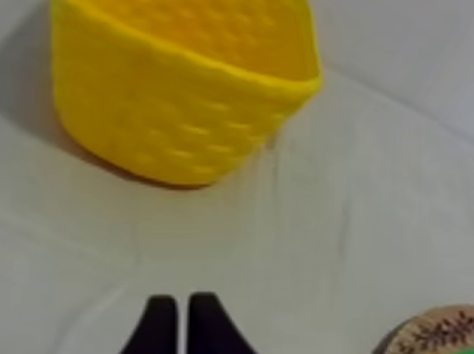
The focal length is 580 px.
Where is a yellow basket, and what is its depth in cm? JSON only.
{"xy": [187, 69], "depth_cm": 34.7}
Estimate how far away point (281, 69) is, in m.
0.46
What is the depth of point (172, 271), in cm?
38.3
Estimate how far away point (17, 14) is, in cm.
54.4
